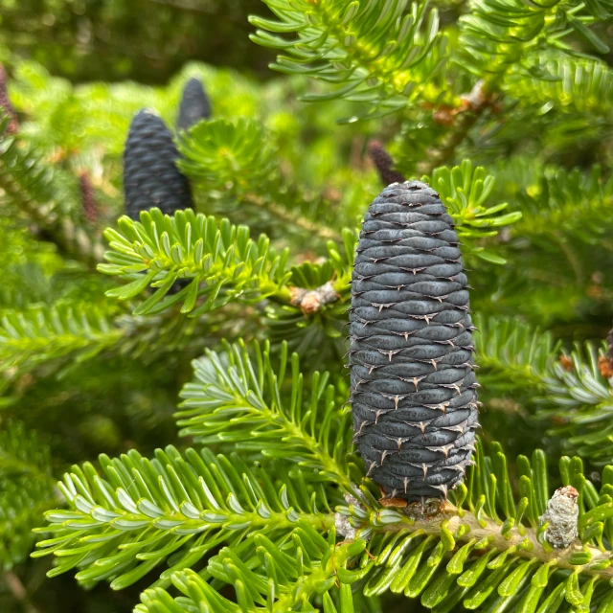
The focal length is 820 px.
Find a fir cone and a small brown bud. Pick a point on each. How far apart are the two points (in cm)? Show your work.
Fir cone: at (413, 348), depth ≈ 17.7 cm
Small brown bud: at (561, 517), depth ≈ 17.3 cm
Difference across the image ≈ 4.7 cm
Depth difference = 17.7 - 17.3 = 0.4 cm
Distance = sqrt(difference across the image^2 + depth difference^2) = sqrt(4.7^2 + 0.4^2) = 4.7 cm
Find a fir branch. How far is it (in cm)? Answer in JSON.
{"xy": [170, 512], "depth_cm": 18.7}
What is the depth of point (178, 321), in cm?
24.6
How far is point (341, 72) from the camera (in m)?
0.21
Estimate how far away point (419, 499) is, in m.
0.18
